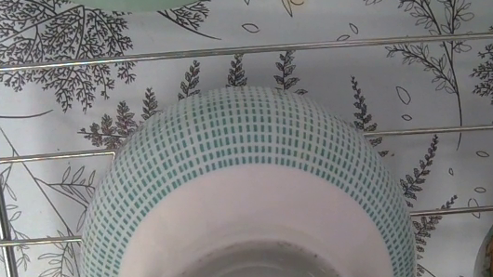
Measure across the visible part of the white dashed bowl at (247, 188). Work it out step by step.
Real span ≈ 9.7 cm
Edge pixels: (82, 244), (413, 244)
Apparent span = 413 − 82 = 331 px
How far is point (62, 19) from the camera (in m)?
0.152
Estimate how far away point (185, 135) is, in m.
0.106
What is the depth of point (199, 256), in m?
0.085
